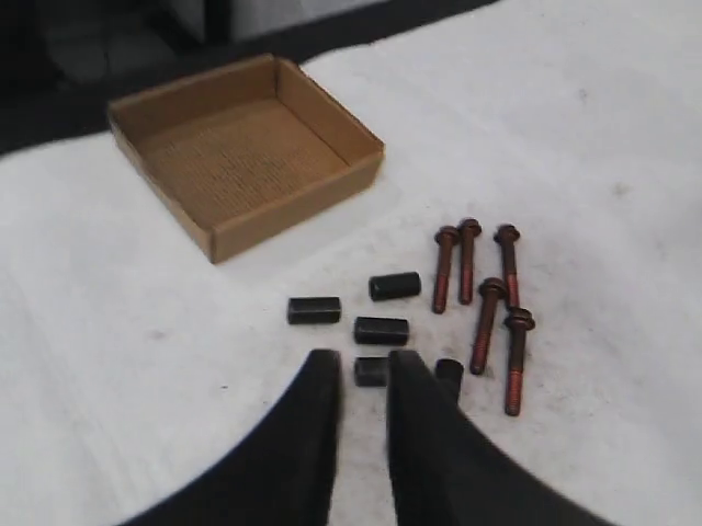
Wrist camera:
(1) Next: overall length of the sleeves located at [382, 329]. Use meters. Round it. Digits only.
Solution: 0.04
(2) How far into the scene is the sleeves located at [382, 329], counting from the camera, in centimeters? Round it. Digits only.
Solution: 35
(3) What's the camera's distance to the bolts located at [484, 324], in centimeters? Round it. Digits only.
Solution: 37
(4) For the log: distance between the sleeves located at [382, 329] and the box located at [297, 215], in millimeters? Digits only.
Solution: 112
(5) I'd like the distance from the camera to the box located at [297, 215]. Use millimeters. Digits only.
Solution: 404
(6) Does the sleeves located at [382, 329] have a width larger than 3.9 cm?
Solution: No.
